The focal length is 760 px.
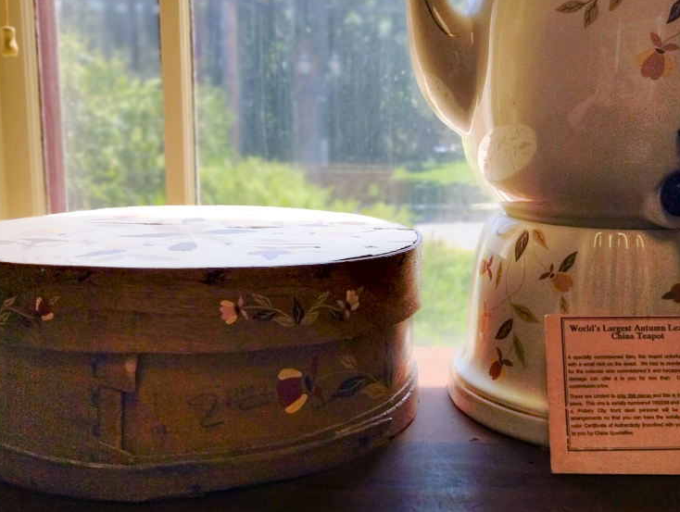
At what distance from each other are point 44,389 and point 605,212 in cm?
42

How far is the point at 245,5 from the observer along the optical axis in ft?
3.19

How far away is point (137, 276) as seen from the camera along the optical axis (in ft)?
1.64

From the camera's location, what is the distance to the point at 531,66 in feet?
1.75

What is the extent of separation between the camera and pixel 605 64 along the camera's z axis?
20.1 inches

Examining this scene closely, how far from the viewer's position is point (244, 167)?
1020 mm

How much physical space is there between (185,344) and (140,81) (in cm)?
61

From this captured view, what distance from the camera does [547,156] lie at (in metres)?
0.55

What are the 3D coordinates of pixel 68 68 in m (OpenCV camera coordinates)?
(-0.37, -0.26, 1.05)

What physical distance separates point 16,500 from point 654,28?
0.54 m

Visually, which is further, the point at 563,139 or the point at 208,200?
the point at 208,200

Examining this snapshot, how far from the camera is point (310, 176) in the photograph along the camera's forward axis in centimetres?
102

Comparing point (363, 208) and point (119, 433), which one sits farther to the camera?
point (363, 208)

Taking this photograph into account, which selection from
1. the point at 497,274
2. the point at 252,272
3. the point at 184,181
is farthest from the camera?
the point at 184,181

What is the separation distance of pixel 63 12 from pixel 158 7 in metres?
0.15

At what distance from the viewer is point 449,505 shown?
522 mm

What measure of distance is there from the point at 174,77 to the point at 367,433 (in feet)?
1.89

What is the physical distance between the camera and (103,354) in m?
0.51

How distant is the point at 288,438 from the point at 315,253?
0.13 metres

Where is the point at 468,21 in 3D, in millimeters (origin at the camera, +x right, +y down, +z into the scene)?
(100, -183, 583)

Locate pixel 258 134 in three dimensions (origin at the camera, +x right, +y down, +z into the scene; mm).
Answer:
(-108, -161, 1009)

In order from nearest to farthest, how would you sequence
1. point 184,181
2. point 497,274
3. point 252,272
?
point 252,272, point 497,274, point 184,181
